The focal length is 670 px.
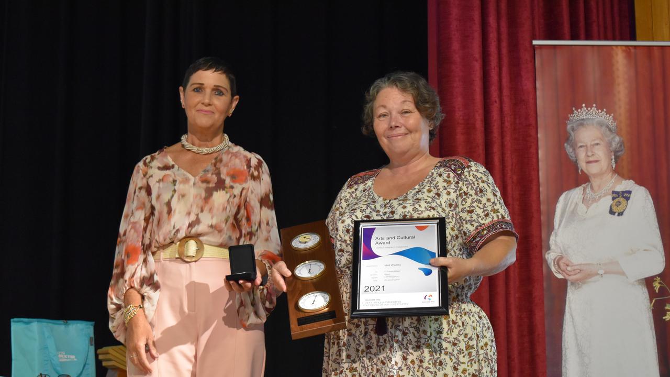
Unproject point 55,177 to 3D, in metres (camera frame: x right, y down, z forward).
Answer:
(-1.50, -0.06, 3.58)

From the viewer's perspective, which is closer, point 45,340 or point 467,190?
point 467,190

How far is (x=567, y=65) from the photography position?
315 cm

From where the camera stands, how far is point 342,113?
359 centimetres

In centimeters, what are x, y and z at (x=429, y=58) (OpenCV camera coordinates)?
(48, -66, 339)

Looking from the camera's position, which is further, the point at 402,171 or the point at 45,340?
the point at 45,340

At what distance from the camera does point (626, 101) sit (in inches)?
121

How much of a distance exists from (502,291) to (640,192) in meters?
0.76

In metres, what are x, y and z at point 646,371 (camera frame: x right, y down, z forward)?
(1.30, 0.77, 2.79)

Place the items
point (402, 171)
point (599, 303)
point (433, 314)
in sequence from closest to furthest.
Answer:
point (433, 314)
point (402, 171)
point (599, 303)

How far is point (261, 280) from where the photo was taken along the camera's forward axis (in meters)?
2.20

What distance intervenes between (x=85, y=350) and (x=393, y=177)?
1864mm

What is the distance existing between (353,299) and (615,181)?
5.33ft

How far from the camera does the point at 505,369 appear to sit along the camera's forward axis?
309 cm

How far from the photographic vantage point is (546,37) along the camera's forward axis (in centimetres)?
357

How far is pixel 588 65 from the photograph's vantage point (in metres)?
3.13

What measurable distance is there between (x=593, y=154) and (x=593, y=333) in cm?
80

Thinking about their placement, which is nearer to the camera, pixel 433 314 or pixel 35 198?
pixel 433 314

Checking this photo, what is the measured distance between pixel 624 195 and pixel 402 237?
4.75 ft

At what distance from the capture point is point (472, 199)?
82.8 inches

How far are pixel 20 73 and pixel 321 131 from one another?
1694 millimetres

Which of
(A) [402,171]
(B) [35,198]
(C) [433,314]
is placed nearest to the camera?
(C) [433,314]

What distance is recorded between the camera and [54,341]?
10.4ft
